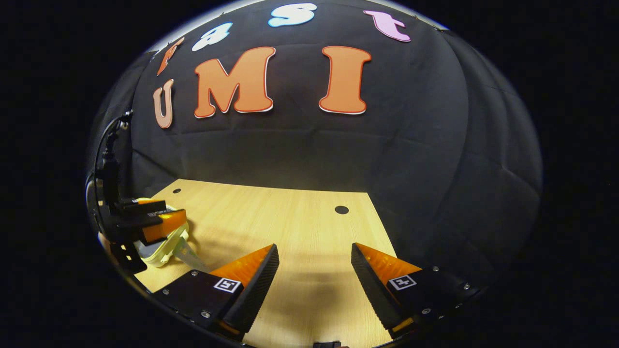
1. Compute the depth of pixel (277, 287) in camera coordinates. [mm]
~268 millimeters.
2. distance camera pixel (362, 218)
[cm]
~52.3 centimeters.
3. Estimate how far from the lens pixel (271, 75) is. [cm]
~40.2 centimeters.
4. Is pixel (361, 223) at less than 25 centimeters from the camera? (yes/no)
No.
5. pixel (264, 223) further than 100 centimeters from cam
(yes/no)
No.
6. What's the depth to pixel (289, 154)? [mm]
~591 millimeters.
